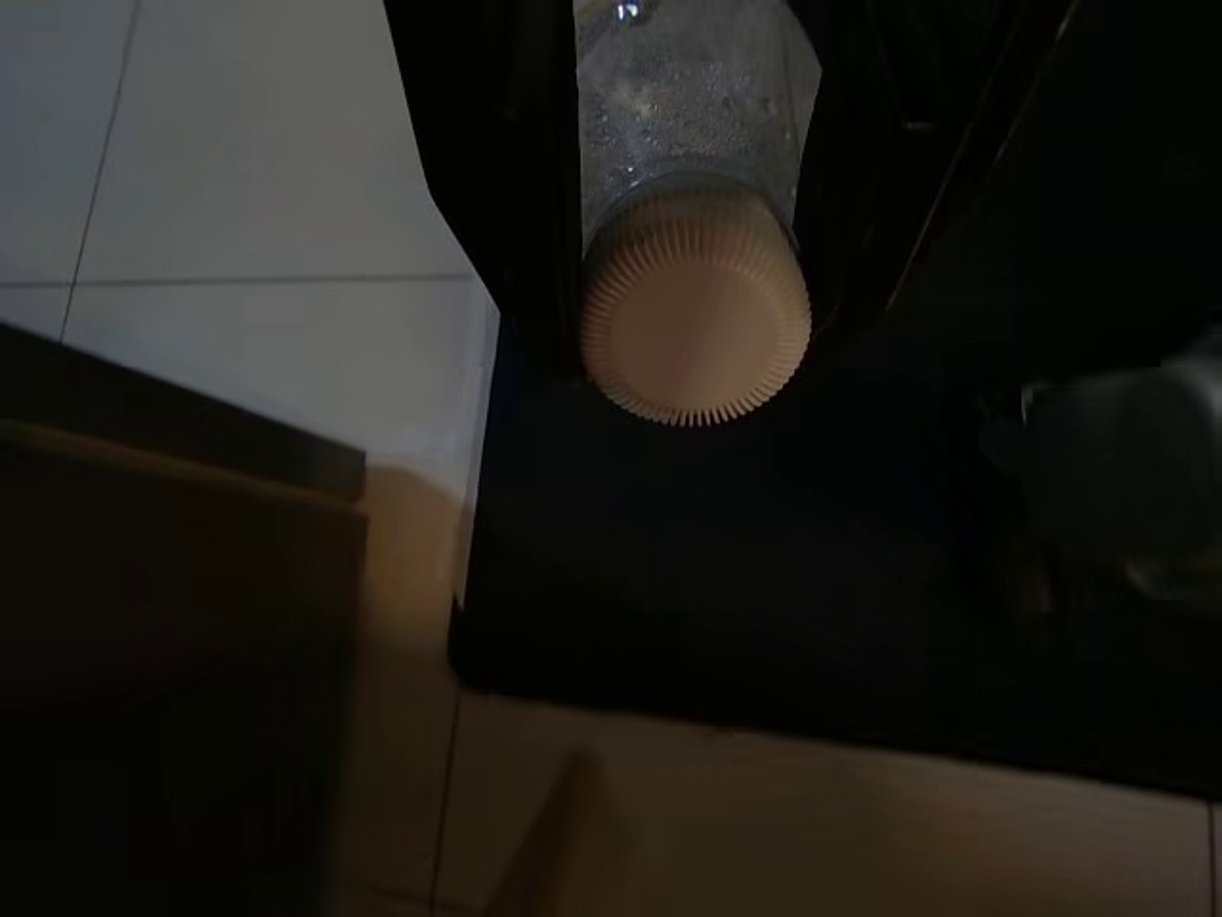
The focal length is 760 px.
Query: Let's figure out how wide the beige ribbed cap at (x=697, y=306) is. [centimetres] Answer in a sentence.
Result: The beige ribbed cap at (x=697, y=306) is approximately 2.5 centimetres in width.
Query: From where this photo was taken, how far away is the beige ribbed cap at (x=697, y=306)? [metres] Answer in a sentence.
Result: Along the camera's viewing axis, the beige ribbed cap at (x=697, y=306) is 0.083 metres out.
